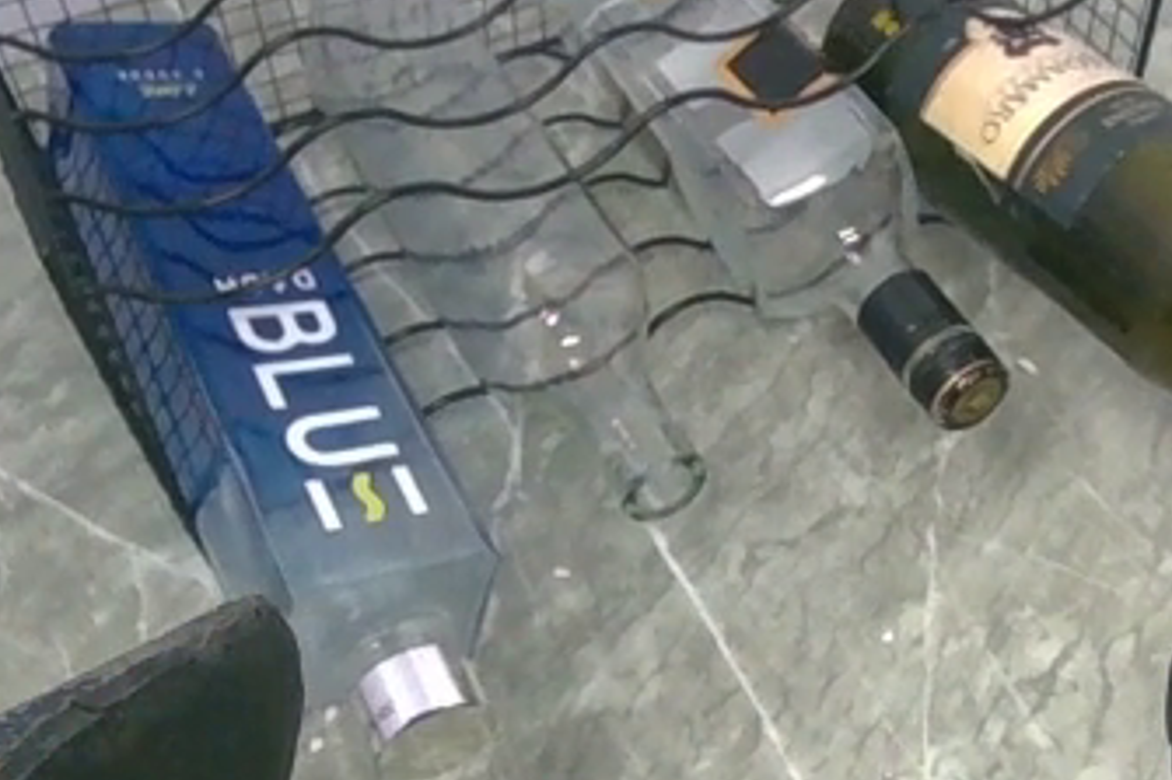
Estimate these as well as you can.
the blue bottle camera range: 41.4 cm.
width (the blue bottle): 7.1 cm.
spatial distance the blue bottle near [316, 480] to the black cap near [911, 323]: 19.1 cm.
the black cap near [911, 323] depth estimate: 48.8 cm.
